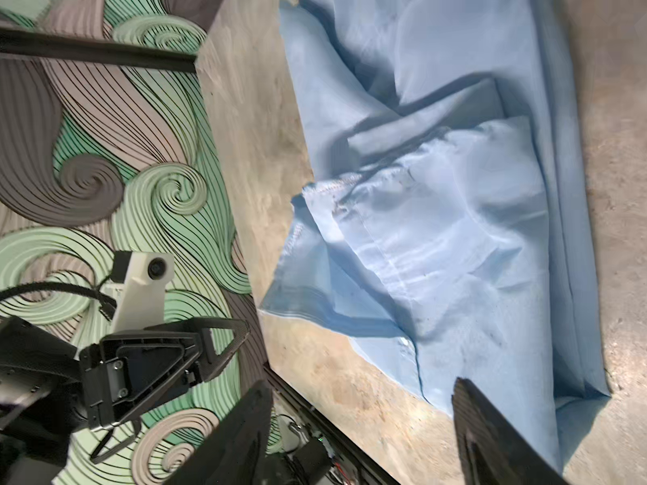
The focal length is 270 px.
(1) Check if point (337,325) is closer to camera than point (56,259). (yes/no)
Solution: Yes.
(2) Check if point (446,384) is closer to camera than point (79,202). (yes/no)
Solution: Yes.
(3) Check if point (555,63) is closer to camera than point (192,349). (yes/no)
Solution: Yes.
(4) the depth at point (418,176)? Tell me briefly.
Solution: Around 18.3 centimetres.
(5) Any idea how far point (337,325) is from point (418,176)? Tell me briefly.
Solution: Approximately 13.3 centimetres.
